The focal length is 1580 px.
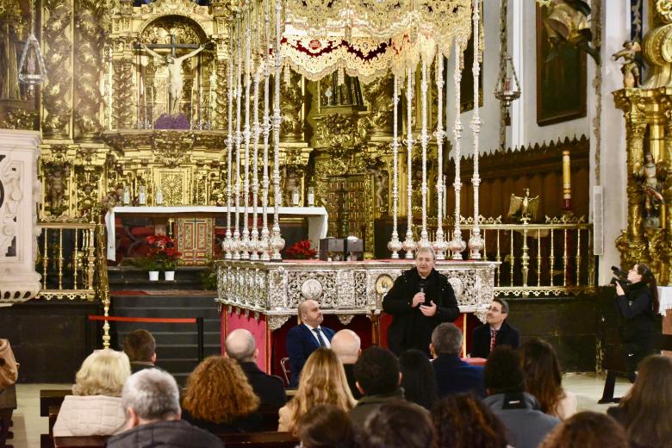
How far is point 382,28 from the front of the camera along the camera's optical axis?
1802 cm

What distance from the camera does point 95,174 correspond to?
96.8 ft

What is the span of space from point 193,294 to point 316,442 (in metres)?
16.8

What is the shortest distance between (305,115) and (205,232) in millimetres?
4575

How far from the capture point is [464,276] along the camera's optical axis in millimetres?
16849

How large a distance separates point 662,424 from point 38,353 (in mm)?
14407

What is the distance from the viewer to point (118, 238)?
28.5 m

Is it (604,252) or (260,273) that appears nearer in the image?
(260,273)

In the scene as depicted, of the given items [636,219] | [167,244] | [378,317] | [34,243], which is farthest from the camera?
[167,244]

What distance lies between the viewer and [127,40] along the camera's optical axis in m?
30.1

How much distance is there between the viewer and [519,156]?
83.0 ft

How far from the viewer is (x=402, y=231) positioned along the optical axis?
29.0 meters

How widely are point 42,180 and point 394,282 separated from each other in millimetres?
14428

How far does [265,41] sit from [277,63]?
106cm

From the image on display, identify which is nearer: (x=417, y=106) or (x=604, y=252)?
(x=604, y=252)

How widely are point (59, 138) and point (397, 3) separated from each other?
41.2 ft

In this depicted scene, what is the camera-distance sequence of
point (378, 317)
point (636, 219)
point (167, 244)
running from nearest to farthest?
point (378, 317) → point (636, 219) → point (167, 244)

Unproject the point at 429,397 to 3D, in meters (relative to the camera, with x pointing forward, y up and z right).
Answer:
(8.80, -0.96, 0.52)

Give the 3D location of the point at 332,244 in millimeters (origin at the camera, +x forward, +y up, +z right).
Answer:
(16995, -217, -42)

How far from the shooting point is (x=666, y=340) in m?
15.6

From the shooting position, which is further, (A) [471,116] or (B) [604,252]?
(A) [471,116]

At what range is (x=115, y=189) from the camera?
1156 inches

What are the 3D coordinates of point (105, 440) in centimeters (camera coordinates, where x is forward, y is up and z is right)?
(832, -114, -121)
